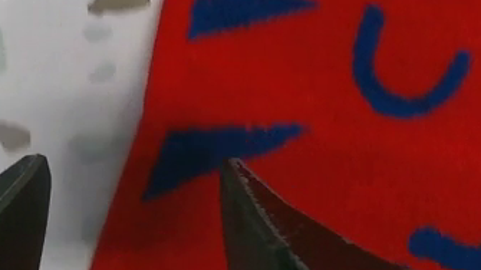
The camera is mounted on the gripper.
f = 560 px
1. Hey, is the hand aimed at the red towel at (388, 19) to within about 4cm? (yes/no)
no
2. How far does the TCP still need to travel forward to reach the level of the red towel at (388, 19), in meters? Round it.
approx. 0.05m
